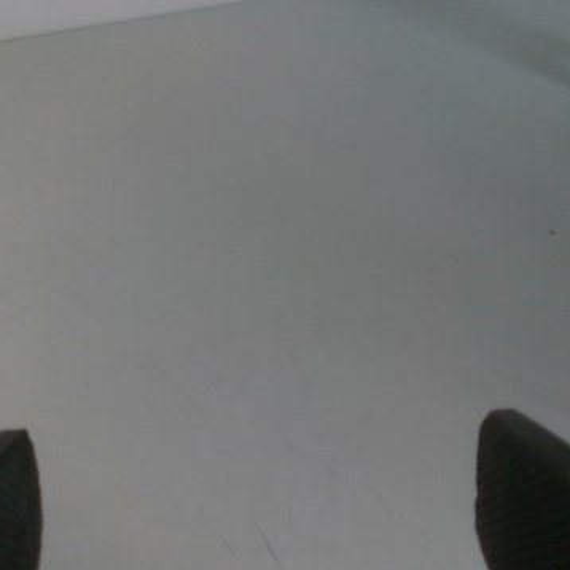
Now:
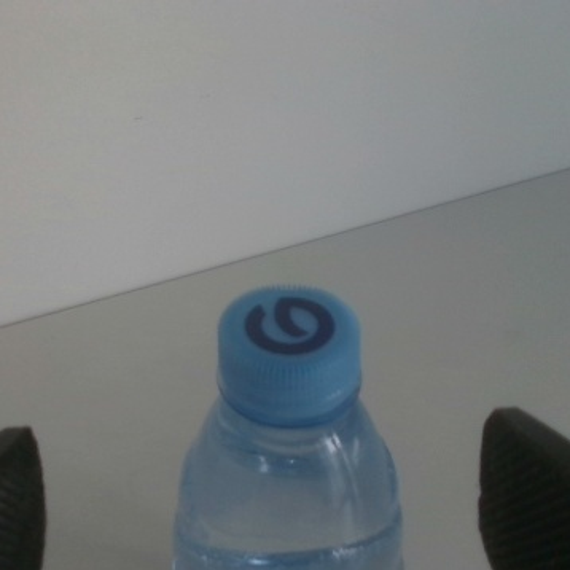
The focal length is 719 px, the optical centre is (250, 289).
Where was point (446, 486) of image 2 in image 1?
[320, 153]
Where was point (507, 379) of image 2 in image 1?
[373, 100]
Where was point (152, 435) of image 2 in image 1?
[142, 115]
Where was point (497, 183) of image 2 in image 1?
out of view
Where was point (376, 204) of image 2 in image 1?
out of view
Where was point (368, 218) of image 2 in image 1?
out of view
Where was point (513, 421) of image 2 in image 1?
on the gripper
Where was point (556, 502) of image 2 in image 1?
on the gripper
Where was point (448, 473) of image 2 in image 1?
[323, 147]
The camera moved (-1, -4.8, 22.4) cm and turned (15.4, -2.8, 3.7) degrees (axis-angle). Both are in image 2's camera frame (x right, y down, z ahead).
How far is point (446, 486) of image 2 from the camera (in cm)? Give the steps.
In image 1: (320, 153)
Lens distortion: small
With the camera's turn undone = (320, 153) rotated by (-15.4, 2.8, -3.7) degrees = (352, 342)
Parallax in y = 342 − 486 = -144 px
Pixels from centre = 342 − 289 = 53 px
Depth = (focal length × move down − pixels from centre × move ahead) ÷ parallax = (719 × (-4.8) − 53 × 22.4) ÷ (-144) = (-3451.2 − 1187.2) ÷ (-144) = -4638.4 ÷ (-144) = 32.2 cm
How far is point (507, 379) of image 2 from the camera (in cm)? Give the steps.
In image 1: (373, 100)
Lens distortion: small
With the camera's turn undone = (373, 100) rotated by (-15.4, 2.8, -3.7) degrees = (399, 288)
Parallax in x = 399 − 507 = -108 px
Pixels from centre = 399 − 250 = 149 px
Depth = (focal length × move right − pixels from centre × move ahead) ÷ parallax = (719 × (-1) − 149 × 22.4) ÷ (-108) = (-719 − 3337.6) ÷ (-108) = -4056.6 ÷ (-108) = 37.6 cm
